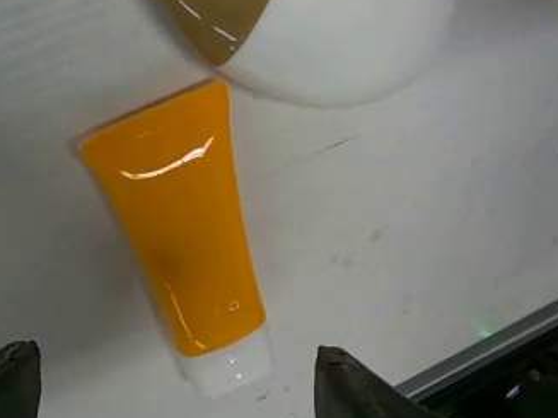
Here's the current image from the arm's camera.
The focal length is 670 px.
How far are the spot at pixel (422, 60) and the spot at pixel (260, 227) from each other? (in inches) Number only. 3
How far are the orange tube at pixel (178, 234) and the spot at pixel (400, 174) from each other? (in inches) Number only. 4
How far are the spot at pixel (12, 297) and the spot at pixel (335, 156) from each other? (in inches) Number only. 5
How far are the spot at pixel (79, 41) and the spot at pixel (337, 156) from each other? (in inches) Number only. 4
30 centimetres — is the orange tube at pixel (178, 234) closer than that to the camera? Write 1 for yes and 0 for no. 1
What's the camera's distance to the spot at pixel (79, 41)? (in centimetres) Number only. 18
